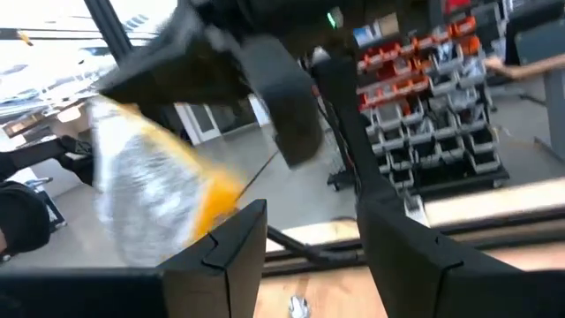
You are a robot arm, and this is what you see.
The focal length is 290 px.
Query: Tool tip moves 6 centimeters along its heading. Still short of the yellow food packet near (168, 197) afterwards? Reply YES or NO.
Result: NO.
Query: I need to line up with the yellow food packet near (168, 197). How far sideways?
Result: Roughly 0.068 meters to the left.
